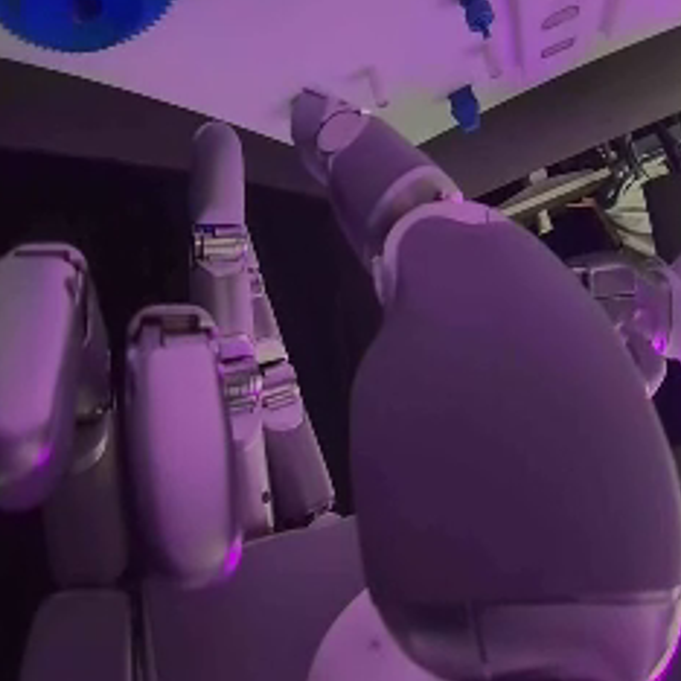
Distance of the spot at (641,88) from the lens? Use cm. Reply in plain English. Looks like 32.8 cm.
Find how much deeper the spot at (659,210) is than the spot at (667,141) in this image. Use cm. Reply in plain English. 48.7 cm behind.
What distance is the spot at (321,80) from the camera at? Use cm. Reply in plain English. Looks like 19.4 cm.
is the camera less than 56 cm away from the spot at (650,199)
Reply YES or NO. NO
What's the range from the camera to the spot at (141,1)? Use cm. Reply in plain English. That's 8.4 cm.
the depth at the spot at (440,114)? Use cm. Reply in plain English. The camera is 28.5 cm from the spot at (440,114).
